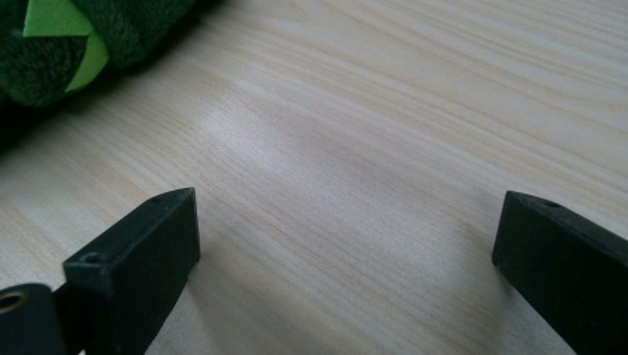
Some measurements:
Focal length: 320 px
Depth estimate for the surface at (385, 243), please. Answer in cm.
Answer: 10.1 cm
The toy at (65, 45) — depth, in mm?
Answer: 104 mm
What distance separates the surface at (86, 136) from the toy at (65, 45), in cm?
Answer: 3.2 cm
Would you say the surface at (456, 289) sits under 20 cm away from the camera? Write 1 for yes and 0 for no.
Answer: 1
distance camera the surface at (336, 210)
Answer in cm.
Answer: 10.6 cm
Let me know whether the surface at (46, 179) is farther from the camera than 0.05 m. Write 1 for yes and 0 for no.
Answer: 1
